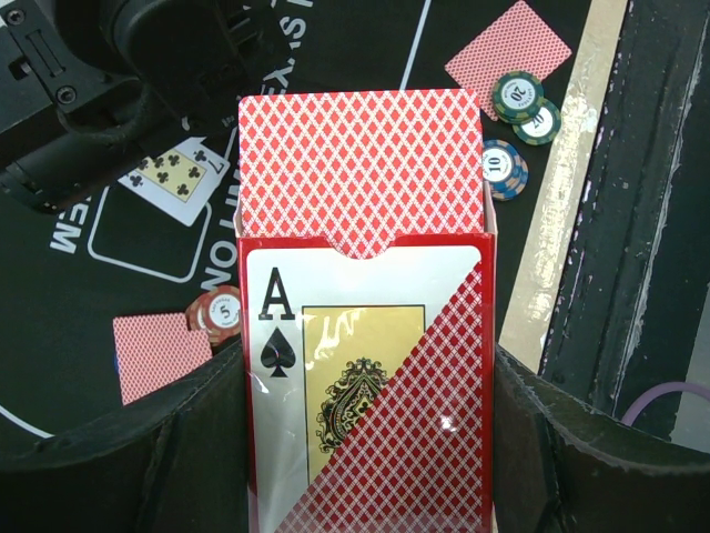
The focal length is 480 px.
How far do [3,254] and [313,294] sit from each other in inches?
16.40

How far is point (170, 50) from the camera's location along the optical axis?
156 millimetres

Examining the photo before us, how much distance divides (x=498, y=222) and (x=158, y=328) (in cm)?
28.6

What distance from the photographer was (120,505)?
0.219 ft

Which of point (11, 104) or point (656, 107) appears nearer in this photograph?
point (11, 104)

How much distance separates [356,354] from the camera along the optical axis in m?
0.118

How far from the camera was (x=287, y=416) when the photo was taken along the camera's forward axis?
0.396 ft

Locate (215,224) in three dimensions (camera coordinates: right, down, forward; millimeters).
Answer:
(-113, -34, 404)

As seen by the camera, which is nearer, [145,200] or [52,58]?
[52,58]

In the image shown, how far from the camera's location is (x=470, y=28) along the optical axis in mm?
389

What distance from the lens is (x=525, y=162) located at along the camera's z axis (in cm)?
36.9

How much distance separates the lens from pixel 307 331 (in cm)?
12.0

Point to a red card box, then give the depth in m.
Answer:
(363,389), 0.118 m

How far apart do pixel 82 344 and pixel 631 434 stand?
43.2 centimetres

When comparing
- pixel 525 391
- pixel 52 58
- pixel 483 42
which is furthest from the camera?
pixel 483 42

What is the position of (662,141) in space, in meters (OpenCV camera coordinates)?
(0.247, -0.100, 0.360)

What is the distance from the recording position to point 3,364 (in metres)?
0.418

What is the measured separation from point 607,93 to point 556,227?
0.388ft
